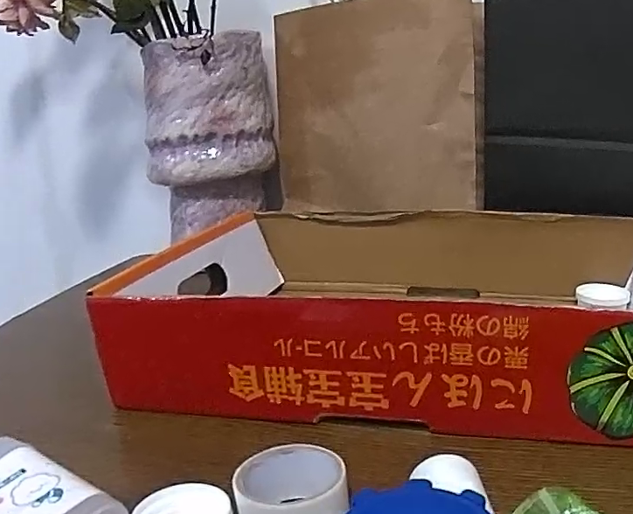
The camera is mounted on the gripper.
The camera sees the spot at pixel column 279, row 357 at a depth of 322 millimetres.
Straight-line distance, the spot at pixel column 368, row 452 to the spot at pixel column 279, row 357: 65 millimetres.
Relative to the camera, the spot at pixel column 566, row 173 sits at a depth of 512 millimetres.
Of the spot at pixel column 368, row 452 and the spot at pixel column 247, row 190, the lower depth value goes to the spot at pixel column 368, row 452.
